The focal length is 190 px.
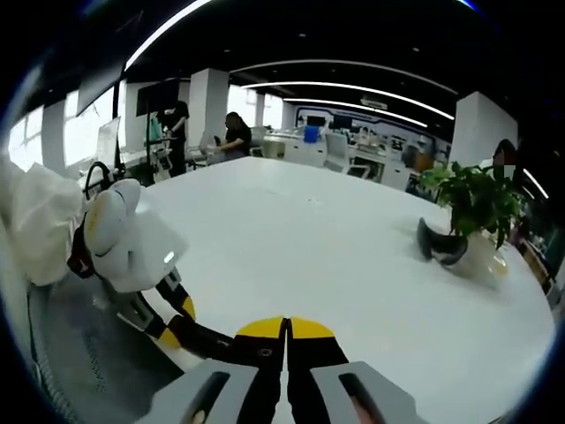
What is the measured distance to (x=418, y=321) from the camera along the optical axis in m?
0.231

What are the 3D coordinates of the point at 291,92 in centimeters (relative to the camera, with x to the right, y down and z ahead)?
(22.4, -393.8, 437.9)

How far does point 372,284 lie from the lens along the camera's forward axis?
0.314m

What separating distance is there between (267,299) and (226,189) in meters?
0.511

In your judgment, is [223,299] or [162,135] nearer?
[223,299]

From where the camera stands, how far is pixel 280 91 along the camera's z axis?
439.5 centimetres

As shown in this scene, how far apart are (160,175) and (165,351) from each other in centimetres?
235.0

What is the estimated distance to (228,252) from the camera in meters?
0.366

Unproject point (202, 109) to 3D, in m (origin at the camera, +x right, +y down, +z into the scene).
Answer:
(-1.640, -2.386, 2.932)

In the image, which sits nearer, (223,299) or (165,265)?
(165,265)

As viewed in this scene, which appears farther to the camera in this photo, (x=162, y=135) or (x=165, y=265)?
(x=162, y=135)

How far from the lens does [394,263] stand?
0.369 metres

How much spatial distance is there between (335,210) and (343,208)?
0.164 feet

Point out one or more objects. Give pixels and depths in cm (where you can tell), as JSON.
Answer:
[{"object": "remote", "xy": [225, 340], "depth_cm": 19.2}, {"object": "potted plant", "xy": [472, 208]}]

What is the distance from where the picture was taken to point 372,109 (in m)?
3.890

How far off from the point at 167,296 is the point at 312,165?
268.3cm

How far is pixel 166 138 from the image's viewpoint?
61.23 inches

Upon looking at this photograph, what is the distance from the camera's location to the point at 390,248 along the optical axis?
1.379 ft
